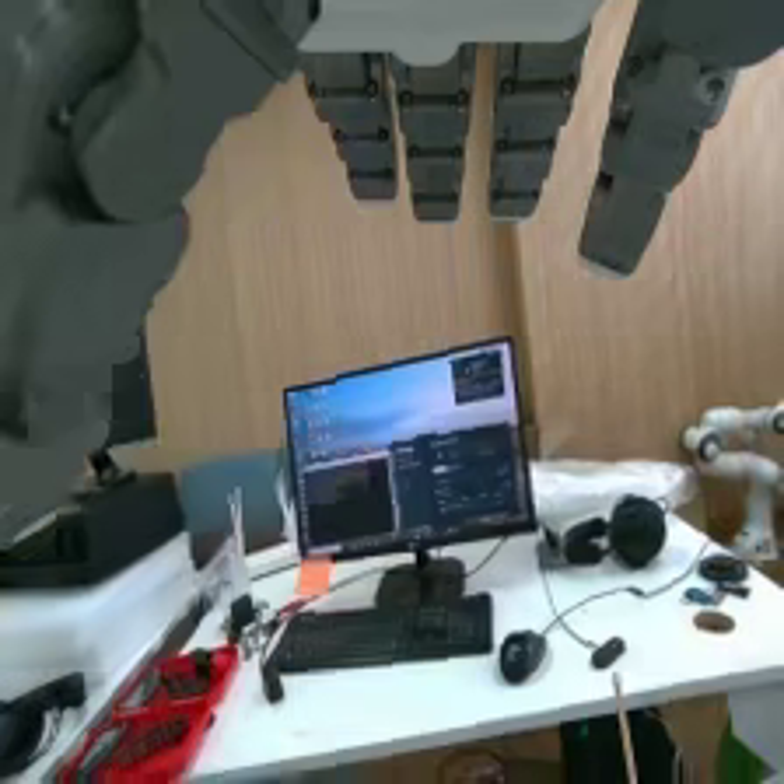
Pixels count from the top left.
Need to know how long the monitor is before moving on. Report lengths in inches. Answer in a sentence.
The longest side of the monitor is approximately 20.8 inches.
